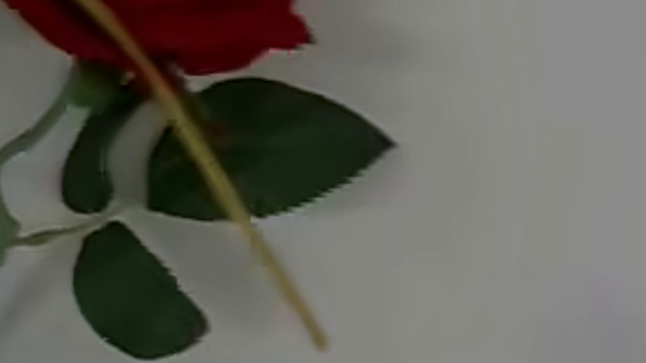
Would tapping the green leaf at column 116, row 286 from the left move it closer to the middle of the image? Yes
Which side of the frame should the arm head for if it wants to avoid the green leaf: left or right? Right
